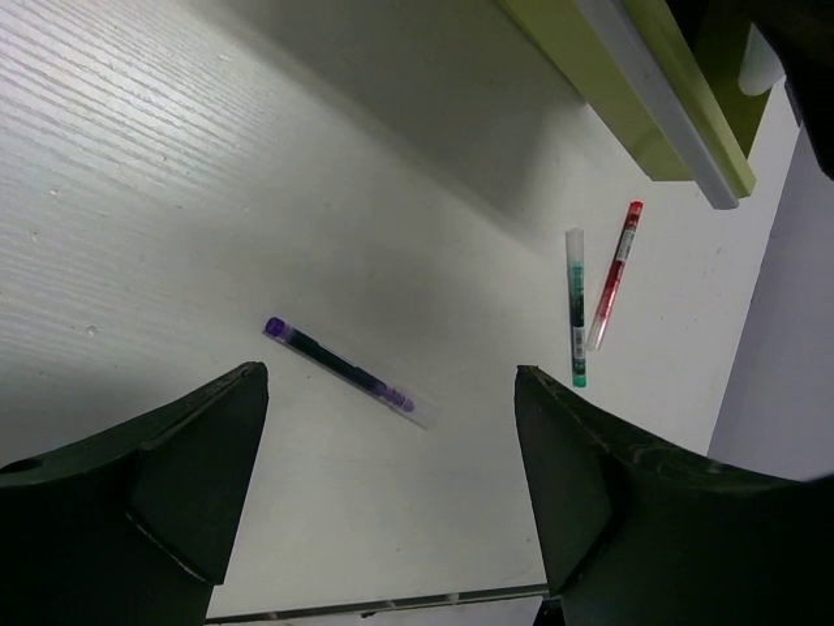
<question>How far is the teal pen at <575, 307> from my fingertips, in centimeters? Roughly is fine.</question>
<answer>32 centimeters</answer>
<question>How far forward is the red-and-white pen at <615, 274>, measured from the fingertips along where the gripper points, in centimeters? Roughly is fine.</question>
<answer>24 centimeters</answer>
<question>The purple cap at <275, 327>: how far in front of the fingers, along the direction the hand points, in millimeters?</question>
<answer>77 millimeters</answer>
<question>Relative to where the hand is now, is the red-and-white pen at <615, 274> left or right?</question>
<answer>right</answer>
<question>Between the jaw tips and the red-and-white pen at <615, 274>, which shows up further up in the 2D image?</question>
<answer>the red-and-white pen at <615, 274></answer>
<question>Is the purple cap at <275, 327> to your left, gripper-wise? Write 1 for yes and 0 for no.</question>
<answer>1</answer>
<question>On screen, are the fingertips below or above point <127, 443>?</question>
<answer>above</answer>
